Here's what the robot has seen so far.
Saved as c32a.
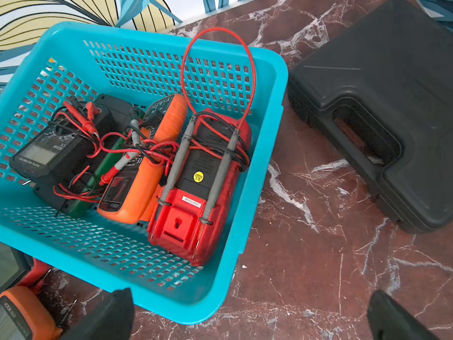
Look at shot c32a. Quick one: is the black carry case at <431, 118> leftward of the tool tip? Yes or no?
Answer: No.
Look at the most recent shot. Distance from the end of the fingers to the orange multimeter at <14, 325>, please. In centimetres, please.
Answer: 34.8 cm.
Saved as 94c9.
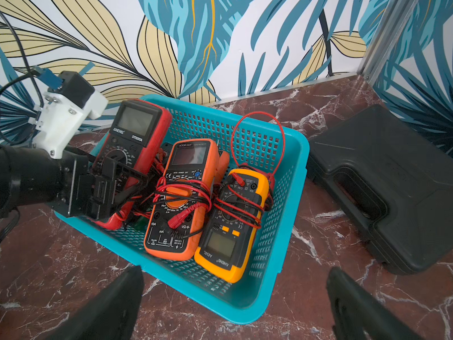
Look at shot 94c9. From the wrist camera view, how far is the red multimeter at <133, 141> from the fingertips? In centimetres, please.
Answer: 26.8 cm.
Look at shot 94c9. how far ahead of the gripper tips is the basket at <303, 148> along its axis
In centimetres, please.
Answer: 22.0 cm.
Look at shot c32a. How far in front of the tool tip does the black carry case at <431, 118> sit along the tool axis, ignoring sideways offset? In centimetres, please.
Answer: 19.4 cm.
